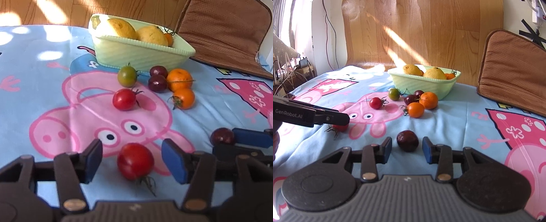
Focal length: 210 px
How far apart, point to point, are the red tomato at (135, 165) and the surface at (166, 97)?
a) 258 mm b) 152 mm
b)
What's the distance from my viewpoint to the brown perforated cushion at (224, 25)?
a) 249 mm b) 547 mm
b)
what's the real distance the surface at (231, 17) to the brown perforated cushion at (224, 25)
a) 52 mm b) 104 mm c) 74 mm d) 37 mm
d)
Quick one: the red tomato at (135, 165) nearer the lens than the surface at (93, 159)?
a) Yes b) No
b)
